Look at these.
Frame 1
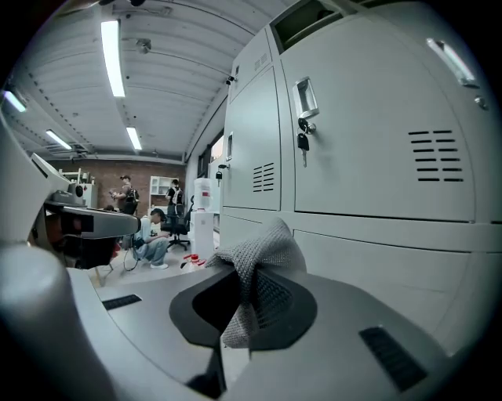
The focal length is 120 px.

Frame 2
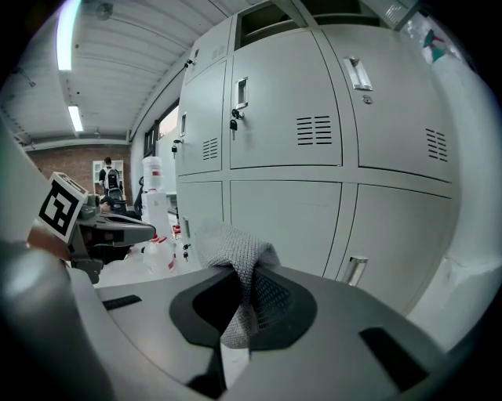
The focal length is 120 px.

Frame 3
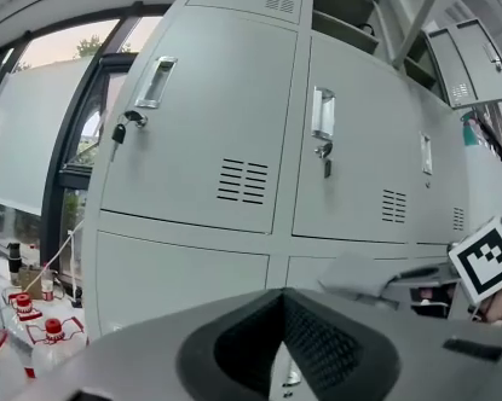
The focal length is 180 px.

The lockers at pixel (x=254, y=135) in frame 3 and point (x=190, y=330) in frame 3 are 0.3 meters apart.
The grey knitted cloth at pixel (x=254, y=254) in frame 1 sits 0.1 meters from the camera.
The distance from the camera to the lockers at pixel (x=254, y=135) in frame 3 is 0.3 meters.
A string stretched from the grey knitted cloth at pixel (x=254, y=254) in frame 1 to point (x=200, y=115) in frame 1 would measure 3.6 meters.
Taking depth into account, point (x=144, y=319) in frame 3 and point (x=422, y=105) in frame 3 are 0.8 meters apart.
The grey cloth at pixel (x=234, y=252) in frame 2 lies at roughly 0.1 meters from the camera.
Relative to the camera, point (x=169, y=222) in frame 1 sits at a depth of 2.4 meters.
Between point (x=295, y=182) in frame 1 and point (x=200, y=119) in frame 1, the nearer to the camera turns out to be point (x=295, y=182) in frame 1.
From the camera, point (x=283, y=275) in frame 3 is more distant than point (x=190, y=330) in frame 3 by 0.2 meters.
